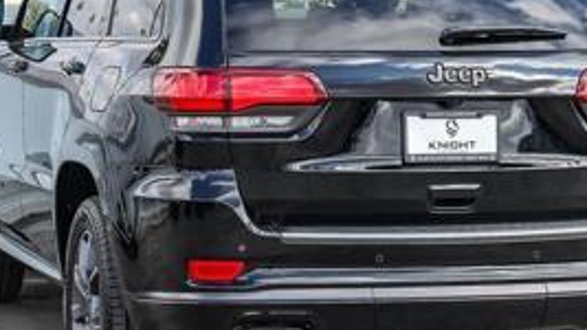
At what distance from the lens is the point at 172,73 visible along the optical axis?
19.1 feet

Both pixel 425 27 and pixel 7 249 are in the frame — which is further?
pixel 7 249

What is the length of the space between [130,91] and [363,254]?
95 centimetres

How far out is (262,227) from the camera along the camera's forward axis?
5.75 meters

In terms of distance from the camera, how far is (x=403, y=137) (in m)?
5.78

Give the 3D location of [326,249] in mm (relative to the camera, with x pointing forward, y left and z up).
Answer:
(5745, -100, -257)

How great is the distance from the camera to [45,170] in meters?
7.21

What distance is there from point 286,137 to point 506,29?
0.83m

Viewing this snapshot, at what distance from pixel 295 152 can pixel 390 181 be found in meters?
0.30

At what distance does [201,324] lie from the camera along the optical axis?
18.9 ft

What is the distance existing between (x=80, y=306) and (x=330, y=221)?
1.24 metres

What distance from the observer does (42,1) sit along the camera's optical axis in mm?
8013

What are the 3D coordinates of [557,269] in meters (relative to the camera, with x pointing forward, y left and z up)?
(5.93, -0.83, -0.33)

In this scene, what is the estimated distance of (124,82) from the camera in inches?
244

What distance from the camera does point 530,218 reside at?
593 centimetres

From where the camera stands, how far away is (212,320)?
576 centimetres

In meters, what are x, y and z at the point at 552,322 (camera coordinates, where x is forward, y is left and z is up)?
(5.96, -0.82, -0.49)

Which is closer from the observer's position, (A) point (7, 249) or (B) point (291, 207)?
(B) point (291, 207)

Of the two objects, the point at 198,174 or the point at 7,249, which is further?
the point at 7,249

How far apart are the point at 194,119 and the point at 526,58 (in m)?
1.07

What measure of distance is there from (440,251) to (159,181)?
2.93ft
